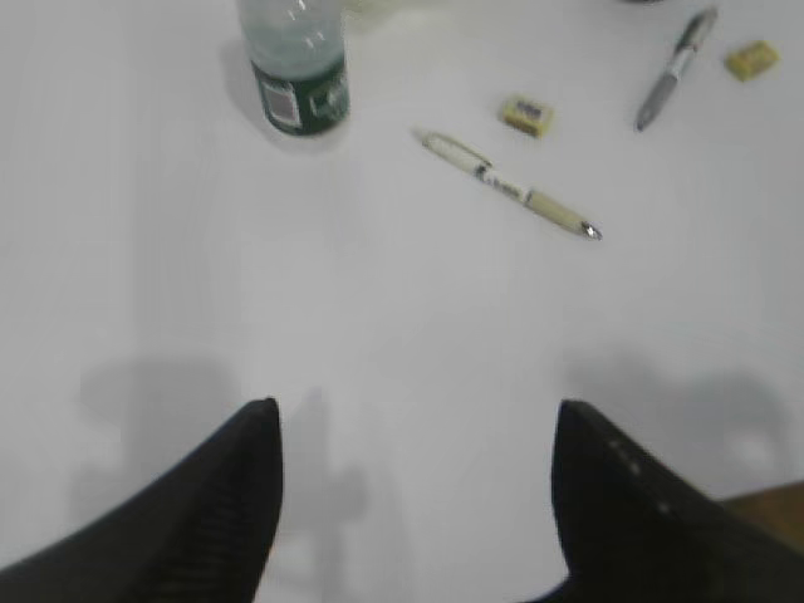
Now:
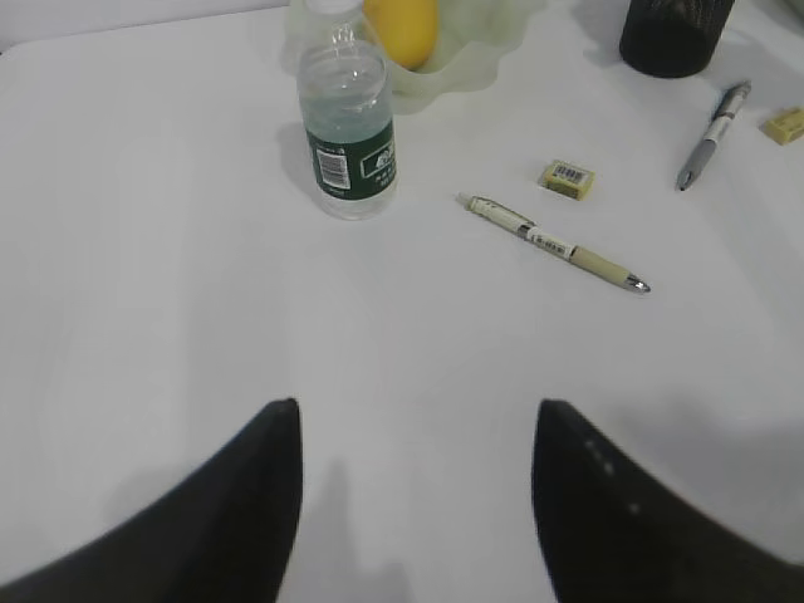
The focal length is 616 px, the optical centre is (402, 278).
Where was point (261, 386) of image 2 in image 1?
[211, 334]
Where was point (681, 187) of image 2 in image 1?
[639, 127]
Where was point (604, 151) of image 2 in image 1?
[566, 84]
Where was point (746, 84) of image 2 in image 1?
[712, 12]
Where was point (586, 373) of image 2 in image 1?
[534, 321]
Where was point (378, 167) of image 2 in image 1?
[330, 104]
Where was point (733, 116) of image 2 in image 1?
[696, 48]
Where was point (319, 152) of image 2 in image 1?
[265, 85]
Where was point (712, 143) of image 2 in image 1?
[674, 79]
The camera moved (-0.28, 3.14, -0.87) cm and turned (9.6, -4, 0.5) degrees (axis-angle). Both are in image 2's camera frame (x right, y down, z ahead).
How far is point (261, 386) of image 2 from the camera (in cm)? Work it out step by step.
Match in image 1: (211, 334)
Lens distortion: small
Corrected for the turn = (211, 334) rotated by (-9.6, 4, -0.5) degrees = (253, 440)
Shift in y = 440 - 386 = 54 px
Pixels from centre = 440 - 278 = 162 px
Depth = (focal length * move down - pixels from centre * move ahead) / shift = (616 * 3.14 - 162 * (-0.87)) / 54 = (1934.24 - (-140.94)) / 54 = 2075.18 / 54 = 38.4 cm
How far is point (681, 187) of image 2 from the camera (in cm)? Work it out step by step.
Match in image 1: (639, 127)
Lens distortion: small
Corrected for the turn = (639, 127) rotated by (-9.6, 4, -0.5) degrees = (682, 228)
Shift in y = 228 - 187 = 41 px
Pixels from centre = 228 - 278 = -50 px
Depth = (focal length * move down - pixels from centre * move ahead) / shift = (616 * 3.14 - (-50) * (-0.87)) / 41 = (1934.24 - 43.5) / 41 = 1890.74 / 41 = 46.1 cm
